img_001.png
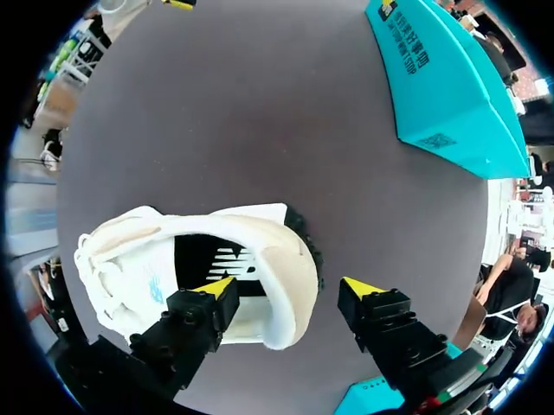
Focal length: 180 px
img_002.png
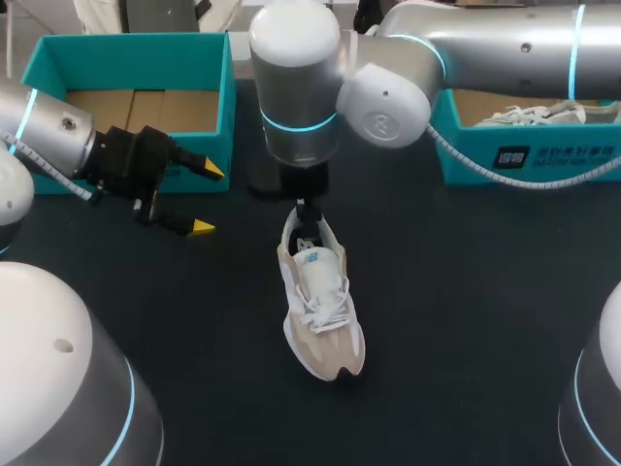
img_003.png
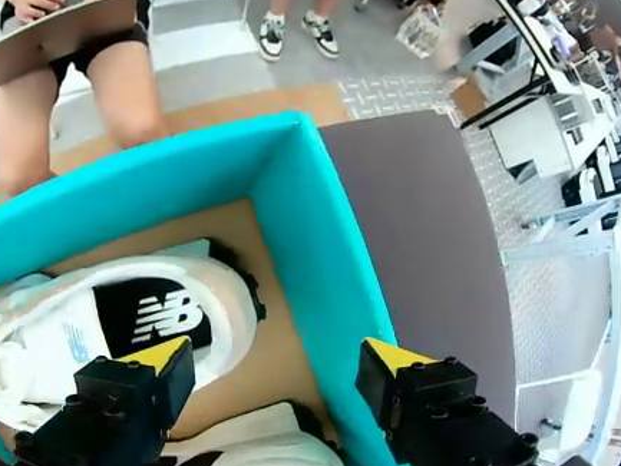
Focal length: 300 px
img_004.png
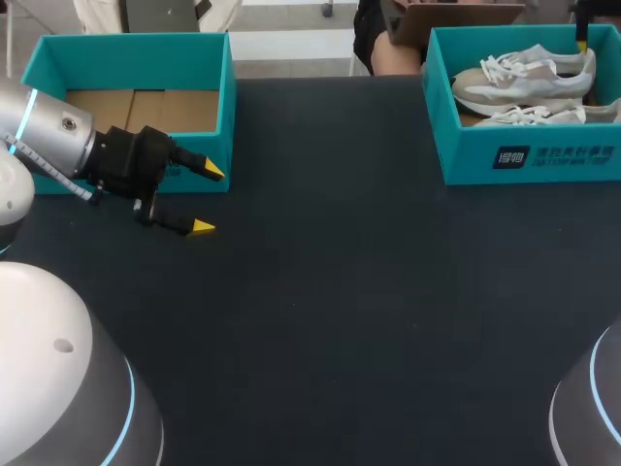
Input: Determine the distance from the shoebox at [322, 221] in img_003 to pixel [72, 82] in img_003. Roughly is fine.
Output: 52 inches
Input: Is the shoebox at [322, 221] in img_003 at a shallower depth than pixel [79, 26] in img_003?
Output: Yes
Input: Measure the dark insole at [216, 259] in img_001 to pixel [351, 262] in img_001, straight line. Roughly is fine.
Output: 5 inches
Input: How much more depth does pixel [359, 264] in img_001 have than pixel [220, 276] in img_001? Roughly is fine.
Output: 2 inches
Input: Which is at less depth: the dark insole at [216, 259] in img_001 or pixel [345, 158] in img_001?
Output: The dark insole at [216, 259] in img_001
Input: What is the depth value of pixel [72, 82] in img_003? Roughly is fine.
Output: 33 inches
